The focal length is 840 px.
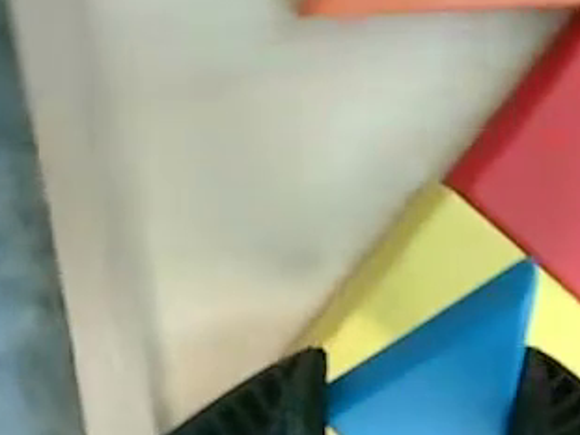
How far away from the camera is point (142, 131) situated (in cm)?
12.7

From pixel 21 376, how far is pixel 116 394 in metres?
0.016

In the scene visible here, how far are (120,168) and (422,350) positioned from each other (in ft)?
0.170

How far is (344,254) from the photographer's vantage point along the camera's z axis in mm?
139

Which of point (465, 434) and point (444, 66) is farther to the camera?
point (444, 66)

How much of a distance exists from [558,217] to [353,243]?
0.115ft

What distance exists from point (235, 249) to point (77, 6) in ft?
0.139

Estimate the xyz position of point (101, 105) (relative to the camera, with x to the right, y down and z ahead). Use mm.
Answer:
(-27, -16, 124)

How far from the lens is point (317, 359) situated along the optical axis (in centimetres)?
11.7

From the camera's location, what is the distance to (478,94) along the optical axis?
13.8 centimetres

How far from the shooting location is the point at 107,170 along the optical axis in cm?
12.5

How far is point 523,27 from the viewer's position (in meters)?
0.137

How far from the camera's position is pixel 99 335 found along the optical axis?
4.99 inches

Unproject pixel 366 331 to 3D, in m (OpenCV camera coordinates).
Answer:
(0.012, 0.018, 0.135)

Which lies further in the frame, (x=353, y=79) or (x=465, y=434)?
(x=353, y=79)

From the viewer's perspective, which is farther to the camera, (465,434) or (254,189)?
(254,189)

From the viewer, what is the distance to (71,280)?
0.406ft

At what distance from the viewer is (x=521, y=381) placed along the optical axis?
0.365 feet

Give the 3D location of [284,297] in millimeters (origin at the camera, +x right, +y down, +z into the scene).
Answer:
(-1, 13, 138)

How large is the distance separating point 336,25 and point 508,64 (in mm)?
30
